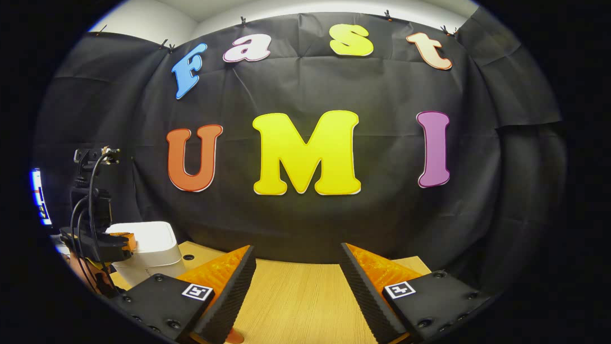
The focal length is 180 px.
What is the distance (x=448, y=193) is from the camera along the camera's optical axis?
0.535 meters

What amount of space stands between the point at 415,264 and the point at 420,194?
343 mm

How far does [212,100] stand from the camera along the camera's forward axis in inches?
23.97

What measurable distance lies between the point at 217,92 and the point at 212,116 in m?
0.125

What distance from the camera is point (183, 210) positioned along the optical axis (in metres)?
0.612

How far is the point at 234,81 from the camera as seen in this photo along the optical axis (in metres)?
0.599

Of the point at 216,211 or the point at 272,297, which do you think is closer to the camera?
the point at 272,297

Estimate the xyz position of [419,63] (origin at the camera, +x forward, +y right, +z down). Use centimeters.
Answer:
(56.5, 54.7, -57.0)

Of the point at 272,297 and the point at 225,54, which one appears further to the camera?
the point at 225,54

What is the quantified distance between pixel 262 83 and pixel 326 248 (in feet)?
2.399

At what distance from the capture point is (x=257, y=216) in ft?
1.935

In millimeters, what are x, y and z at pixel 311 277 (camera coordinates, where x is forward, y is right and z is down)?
(546, 24, 433)

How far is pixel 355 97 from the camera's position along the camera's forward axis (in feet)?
1.826

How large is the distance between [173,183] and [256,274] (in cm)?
53.5

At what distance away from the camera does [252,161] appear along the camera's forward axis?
1.901 ft

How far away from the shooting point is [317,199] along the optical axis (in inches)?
22.07

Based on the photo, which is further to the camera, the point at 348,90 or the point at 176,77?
the point at 176,77
